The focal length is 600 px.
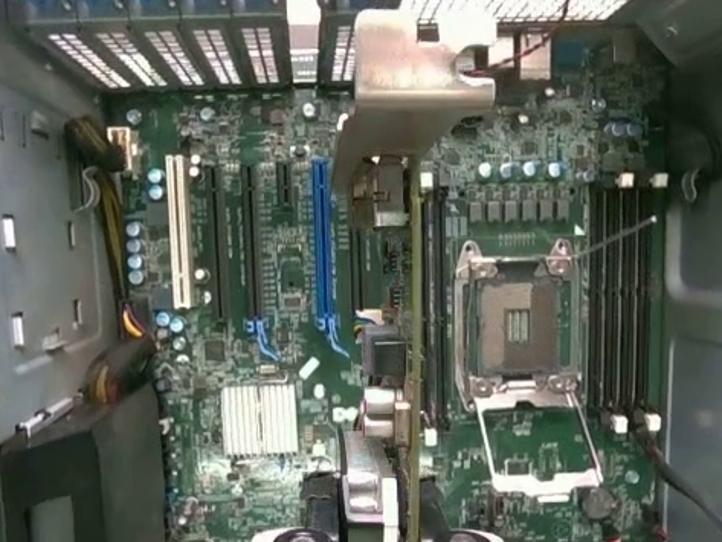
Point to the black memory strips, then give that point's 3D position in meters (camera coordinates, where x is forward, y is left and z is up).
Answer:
[435,292], at (0.357, -0.044, -0.013)

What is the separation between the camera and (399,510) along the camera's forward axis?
0.125m

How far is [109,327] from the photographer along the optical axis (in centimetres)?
33.0

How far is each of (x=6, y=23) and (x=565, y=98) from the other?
289mm

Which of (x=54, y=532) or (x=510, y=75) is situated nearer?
(x=54, y=532)

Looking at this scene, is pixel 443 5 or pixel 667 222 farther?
pixel 667 222

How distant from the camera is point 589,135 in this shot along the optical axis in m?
0.366

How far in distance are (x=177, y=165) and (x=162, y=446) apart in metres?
0.165

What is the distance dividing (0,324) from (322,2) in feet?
0.577

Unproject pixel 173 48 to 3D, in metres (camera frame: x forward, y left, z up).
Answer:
(0.274, 0.085, 0.100)

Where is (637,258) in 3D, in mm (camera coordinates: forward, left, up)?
(370, -166, 7)

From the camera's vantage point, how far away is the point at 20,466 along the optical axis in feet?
0.691

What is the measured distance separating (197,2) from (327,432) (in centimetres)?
23.9

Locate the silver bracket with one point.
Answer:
[403,78]

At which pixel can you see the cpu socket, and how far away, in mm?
(515, 324), 364 mm

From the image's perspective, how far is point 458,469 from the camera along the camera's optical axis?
364mm

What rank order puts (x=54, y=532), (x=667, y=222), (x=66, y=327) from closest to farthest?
1. (x=54, y=532)
2. (x=66, y=327)
3. (x=667, y=222)

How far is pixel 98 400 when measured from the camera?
27.7 cm

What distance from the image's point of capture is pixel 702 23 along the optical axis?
0.282 metres

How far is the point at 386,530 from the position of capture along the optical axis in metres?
0.118

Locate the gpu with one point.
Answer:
(415,339)
